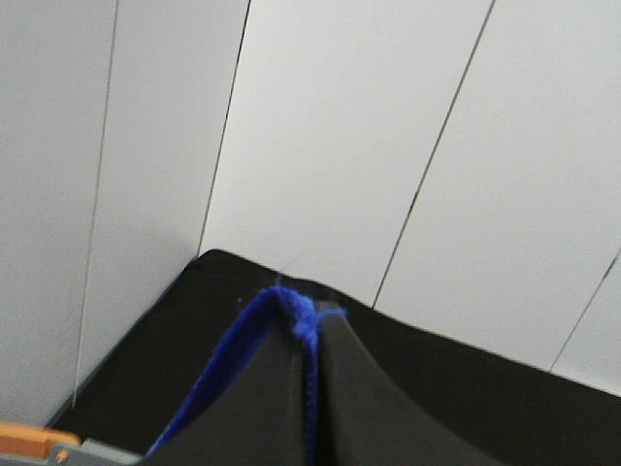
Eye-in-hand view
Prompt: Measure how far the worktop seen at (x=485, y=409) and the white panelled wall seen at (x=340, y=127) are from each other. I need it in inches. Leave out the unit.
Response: 22.6

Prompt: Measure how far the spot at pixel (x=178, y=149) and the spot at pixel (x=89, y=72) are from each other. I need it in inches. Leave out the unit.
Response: 10.9

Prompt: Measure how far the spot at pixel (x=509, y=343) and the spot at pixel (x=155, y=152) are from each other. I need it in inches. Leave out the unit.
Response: 32.0

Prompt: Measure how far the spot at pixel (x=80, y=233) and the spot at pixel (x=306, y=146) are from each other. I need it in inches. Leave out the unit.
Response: 18.9

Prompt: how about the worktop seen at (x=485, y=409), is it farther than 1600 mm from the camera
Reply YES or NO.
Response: NO.

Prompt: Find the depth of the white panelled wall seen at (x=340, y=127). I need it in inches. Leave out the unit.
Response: 35.4

